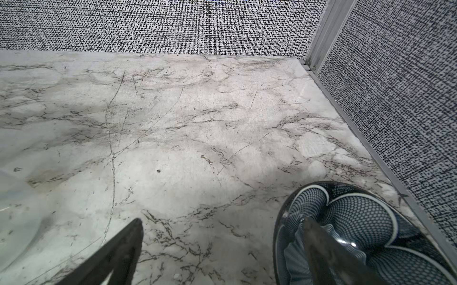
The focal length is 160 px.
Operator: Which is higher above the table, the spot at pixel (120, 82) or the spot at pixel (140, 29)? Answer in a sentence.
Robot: It's the spot at pixel (140, 29).
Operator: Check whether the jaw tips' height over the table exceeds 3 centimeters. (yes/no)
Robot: yes
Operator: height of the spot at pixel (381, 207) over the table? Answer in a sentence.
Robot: Its height is 5.0 centimeters.
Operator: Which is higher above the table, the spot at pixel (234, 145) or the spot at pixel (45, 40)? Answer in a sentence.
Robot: It's the spot at pixel (45, 40).
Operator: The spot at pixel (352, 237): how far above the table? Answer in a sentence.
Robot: It's 2.0 centimeters up.
